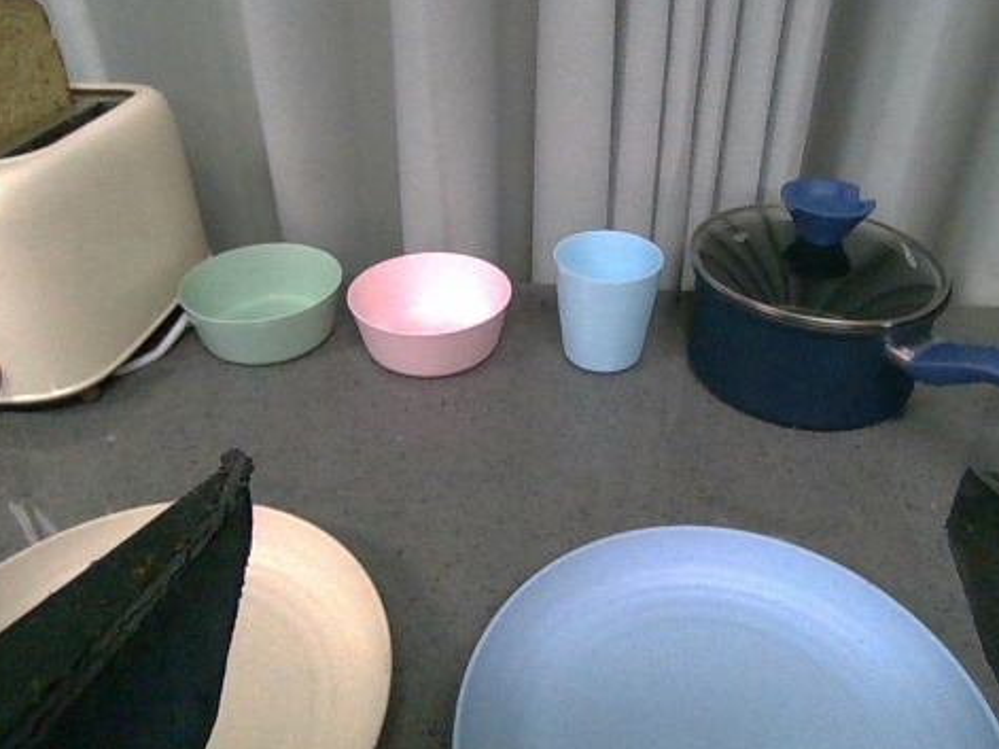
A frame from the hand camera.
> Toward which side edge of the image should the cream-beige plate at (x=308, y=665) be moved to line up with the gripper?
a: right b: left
a: right
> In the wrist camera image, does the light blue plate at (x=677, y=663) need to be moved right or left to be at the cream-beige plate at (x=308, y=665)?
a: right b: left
b: left
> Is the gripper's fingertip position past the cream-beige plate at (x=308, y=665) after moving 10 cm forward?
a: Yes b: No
b: No
